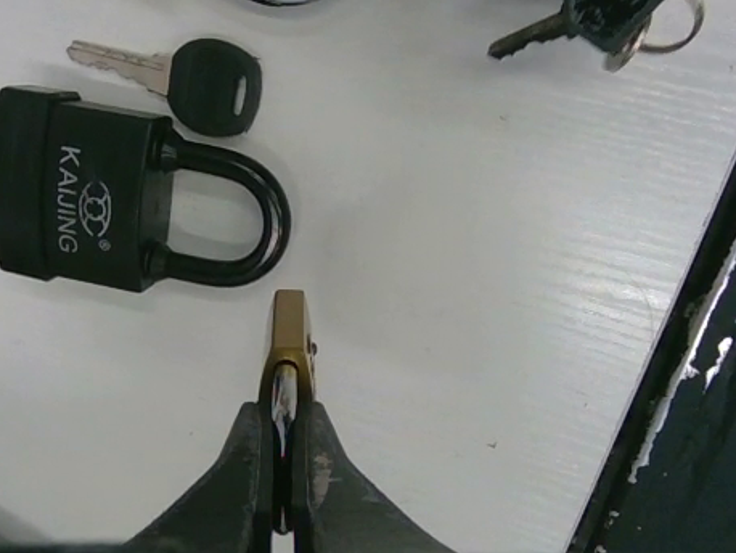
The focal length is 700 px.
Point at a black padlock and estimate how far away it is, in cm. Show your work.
Location: (84, 161)
Opposite edges: (126, 288), (150, 115)
Apparent size = √((150 − 126)² + (288 − 115)²) = 175 px
True size ≈ 5.1 cm
Distance from the camera = focal length × true size ÷ apparent size = 700 × 5.1 ÷ 175 = 20.4 cm
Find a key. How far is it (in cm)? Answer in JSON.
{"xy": [208, 79], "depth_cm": 19.8}
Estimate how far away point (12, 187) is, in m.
0.201
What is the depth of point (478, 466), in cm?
22.3
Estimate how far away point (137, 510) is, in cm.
26.7
